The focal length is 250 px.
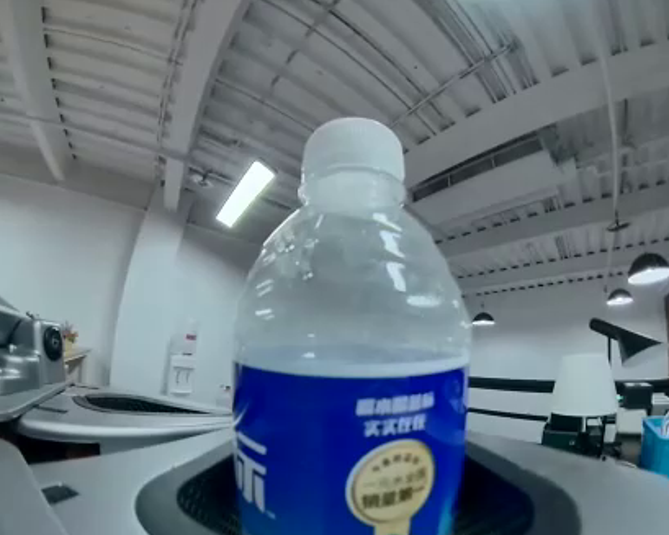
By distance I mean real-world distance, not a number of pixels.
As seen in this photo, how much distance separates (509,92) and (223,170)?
271.9 cm

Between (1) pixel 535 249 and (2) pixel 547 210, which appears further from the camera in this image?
(1) pixel 535 249

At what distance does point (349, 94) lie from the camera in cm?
168.6

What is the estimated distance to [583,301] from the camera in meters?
3.222

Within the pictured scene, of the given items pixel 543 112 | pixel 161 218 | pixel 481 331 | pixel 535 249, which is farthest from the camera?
pixel 481 331

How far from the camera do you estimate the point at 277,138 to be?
2148 mm

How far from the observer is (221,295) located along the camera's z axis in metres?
3.157

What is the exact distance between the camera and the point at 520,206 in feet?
8.122

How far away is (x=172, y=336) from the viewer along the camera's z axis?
271.4 centimetres

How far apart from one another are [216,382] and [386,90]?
141.14 inches

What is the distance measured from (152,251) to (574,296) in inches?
261.35

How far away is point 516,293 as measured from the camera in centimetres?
432.8

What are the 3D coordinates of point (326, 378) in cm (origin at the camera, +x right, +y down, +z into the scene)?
(-0.2, 2.7, 5.7)

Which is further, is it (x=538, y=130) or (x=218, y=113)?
(x=218, y=113)

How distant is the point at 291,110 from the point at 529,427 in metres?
5.669

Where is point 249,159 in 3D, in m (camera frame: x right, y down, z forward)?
(-0.863, -1.107, 2.425)

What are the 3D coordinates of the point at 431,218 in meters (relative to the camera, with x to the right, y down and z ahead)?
(1.020, -0.543, 2.539)

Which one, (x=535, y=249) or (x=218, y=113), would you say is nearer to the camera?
(x=218, y=113)

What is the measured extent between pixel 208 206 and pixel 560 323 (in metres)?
6.130

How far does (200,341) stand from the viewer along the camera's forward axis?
289.8 centimetres

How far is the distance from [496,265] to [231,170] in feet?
14.327

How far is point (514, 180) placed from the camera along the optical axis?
177.6cm

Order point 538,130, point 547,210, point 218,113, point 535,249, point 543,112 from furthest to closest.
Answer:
1. point 535,249
2. point 547,210
3. point 218,113
4. point 538,130
5. point 543,112
